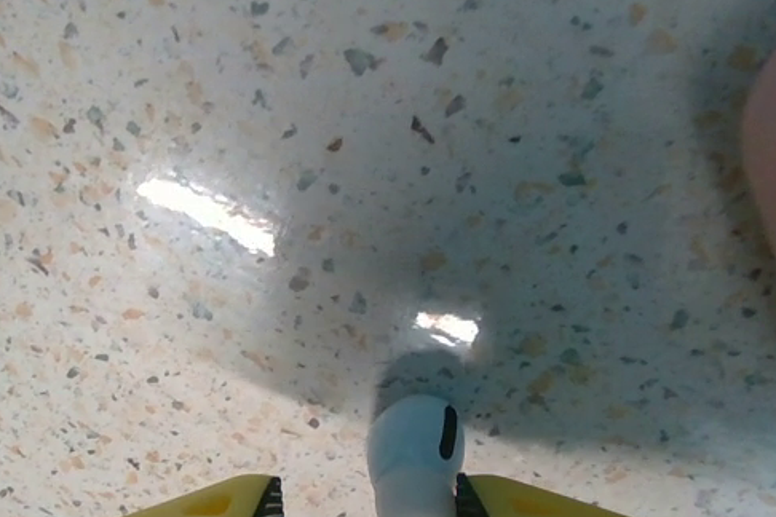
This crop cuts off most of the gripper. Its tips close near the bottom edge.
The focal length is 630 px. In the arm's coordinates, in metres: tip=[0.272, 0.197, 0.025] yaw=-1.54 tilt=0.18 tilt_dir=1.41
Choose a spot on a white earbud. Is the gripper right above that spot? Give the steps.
White earbud: pixel (415, 473)
Spot straight below the gripper: (368, 501)
Error right in the picture ≈ 0.007 m
Error up in the picture ≈ 0.005 m
Picture right, in the arm's axes = (cos(yaw), sin(yaw)) = (cos(-1.54), sin(-1.54)) = (0.031, -1.000)
Picture up, in the arm's axes = (-sin(yaw), cos(yaw)) = (1.000, 0.031)
Move = error right · picture right + error up · picture up = 0.007 · (0.031, -1.000) + 0.005 · (1.000, 0.031) = (0.005, -0.007) m
New position = tip + move = (0.272, 0.197) + (0.005, -0.007) = (0.277, 0.190) m
Length of the move = √(0.005² + (-0.007)²) = 0.009 m
Lined up (within 0.02 m)? 0.009 < 0.02, so yes
